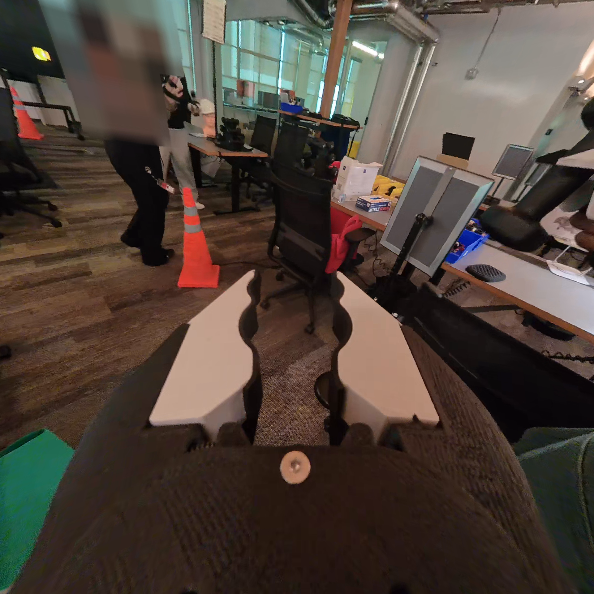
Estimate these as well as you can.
Camera-wise, the spot at 250,191 or the spot at 429,375, which is closer?
the spot at 429,375
Is the separation between the spot at 458,286 and the camera under 0.96 meters?
no
Is the spot at 305,133 out past 5.5 meters from the camera?
no
Compute the depth of the spot at 422,173 in camera coordinates.
0.79 meters
How long would a straight line from the spot at 250,191 to the spot at 305,133 be?
1.23 meters
how far between the spot at 422,173 and the spot at 458,286
1.42 meters
Which one is deeper in the image, the spot at 525,244 or the spot at 2,207?
the spot at 2,207
